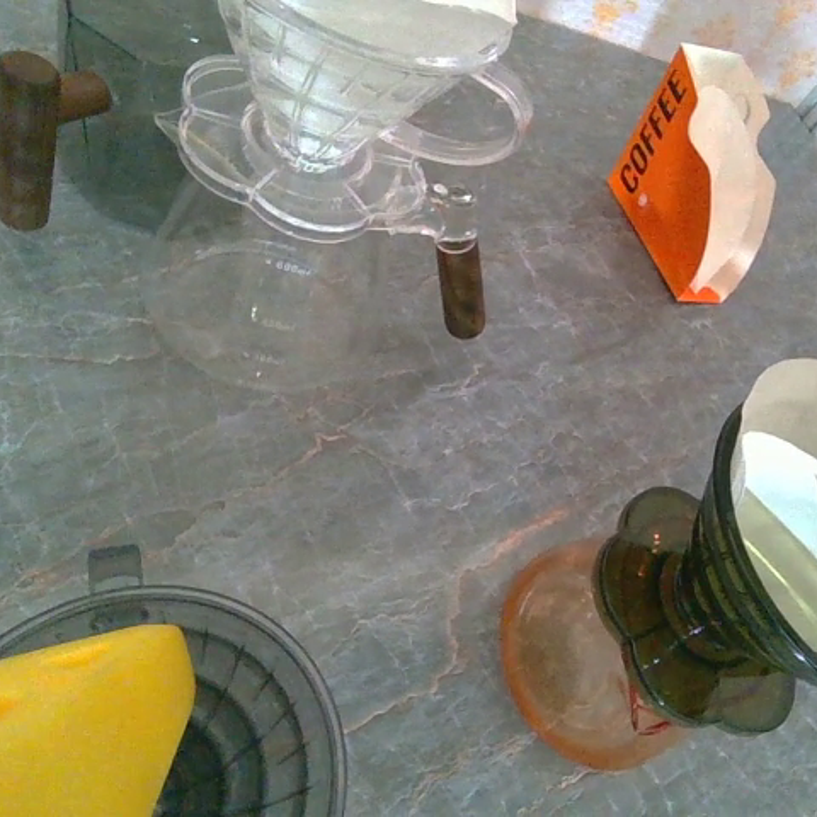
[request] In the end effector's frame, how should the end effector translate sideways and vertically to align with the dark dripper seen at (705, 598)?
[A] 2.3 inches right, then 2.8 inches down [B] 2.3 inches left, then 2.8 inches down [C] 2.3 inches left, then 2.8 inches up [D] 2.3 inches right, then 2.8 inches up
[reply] [A]
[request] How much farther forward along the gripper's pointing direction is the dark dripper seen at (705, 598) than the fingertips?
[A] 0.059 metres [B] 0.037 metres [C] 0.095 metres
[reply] [C]
